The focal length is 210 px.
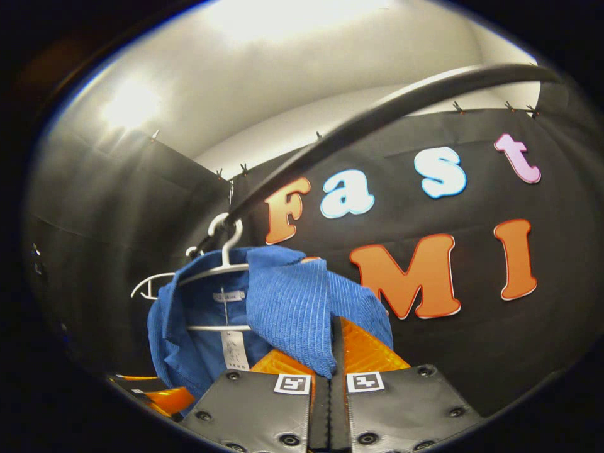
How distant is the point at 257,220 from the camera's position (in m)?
1.223

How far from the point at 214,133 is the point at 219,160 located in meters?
0.459

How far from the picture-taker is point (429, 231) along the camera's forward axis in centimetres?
65.1

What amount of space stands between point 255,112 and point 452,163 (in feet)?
7.289

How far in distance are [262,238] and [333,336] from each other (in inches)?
42.55

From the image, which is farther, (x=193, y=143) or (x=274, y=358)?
(x=193, y=143)

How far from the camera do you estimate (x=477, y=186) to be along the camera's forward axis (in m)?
0.560

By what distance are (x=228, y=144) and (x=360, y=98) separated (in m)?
1.722

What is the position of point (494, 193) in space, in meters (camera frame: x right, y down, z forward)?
(0.743, -0.158, 0.508)

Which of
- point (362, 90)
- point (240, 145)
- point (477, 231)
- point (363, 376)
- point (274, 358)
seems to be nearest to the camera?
point (363, 376)

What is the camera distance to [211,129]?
2.144m

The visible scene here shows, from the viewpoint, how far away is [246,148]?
6.713 feet

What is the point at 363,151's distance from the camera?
0.944 metres

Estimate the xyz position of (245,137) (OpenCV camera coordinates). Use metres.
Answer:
(-0.722, -1.226, 2.181)

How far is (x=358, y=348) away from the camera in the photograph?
0.293ft

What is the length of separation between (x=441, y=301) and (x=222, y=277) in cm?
69.7

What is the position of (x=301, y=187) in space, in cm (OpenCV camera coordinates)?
(-0.8, -24.4, 110.3)

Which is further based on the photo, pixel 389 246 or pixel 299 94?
pixel 299 94

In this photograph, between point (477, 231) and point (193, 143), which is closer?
point (477, 231)

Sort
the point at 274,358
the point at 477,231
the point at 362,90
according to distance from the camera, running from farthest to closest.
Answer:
1. the point at 362,90
2. the point at 477,231
3. the point at 274,358

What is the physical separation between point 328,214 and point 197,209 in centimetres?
76.8

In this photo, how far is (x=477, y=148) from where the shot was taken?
578 millimetres

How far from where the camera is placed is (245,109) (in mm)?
1965
